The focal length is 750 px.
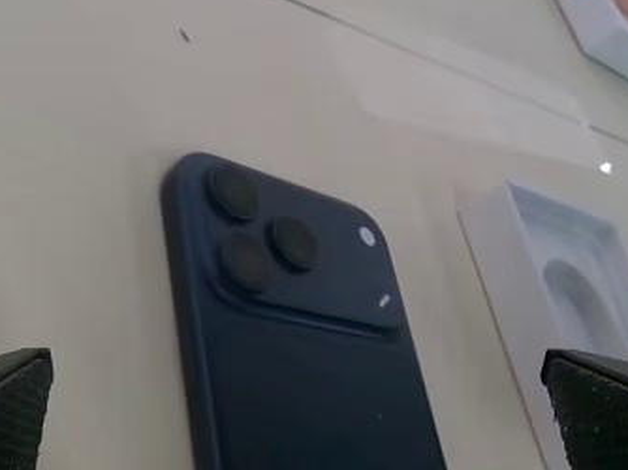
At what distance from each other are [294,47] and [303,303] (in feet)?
0.364

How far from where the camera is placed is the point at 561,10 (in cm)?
53.7

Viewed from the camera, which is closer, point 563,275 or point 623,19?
point 563,275

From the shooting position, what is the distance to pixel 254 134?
0.219m

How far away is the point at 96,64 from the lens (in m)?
0.185

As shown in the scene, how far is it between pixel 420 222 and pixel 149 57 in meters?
0.111

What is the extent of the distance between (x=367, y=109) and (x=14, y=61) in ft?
0.460

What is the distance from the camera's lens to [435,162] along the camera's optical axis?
0.966ft

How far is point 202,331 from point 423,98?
0.188 m

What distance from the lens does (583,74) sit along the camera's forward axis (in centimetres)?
50.4

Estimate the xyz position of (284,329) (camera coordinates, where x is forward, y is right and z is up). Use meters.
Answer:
(0.176, -0.007, -0.023)

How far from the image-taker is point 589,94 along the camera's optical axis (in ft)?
1.612

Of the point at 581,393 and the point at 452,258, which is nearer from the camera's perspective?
the point at 581,393

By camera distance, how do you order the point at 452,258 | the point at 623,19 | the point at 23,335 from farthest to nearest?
1. the point at 623,19
2. the point at 452,258
3. the point at 23,335

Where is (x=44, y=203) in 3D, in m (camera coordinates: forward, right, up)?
(0.153, -0.057, 0.007)

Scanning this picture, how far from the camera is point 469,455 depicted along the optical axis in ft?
0.712

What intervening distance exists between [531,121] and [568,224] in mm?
81

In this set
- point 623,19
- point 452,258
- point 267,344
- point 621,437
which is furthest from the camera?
point 623,19

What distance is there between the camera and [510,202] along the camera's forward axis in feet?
0.903

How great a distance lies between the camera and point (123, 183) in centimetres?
17.2

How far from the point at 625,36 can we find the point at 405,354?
40.4 centimetres

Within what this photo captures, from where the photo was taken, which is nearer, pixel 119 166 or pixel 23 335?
pixel 23 335

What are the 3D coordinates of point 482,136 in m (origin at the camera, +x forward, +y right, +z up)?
(0.339, 0.072, 0.042)
